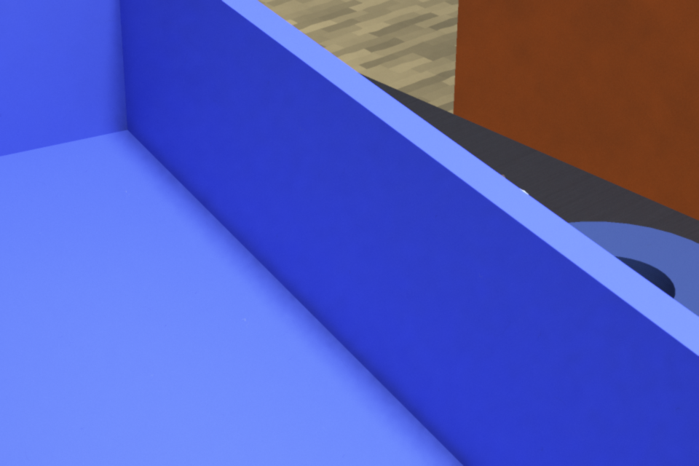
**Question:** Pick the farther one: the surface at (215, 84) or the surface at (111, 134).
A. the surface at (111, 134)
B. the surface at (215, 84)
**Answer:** A. the surface at (111, 134)

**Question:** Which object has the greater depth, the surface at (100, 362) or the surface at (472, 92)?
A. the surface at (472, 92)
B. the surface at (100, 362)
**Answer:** A. the surface at (472, 92)

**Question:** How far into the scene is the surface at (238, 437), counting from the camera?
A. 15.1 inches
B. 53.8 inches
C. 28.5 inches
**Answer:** A. 15.1 inches

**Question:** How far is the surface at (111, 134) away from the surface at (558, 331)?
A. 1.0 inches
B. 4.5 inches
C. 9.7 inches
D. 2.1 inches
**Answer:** C. 9.7 inches

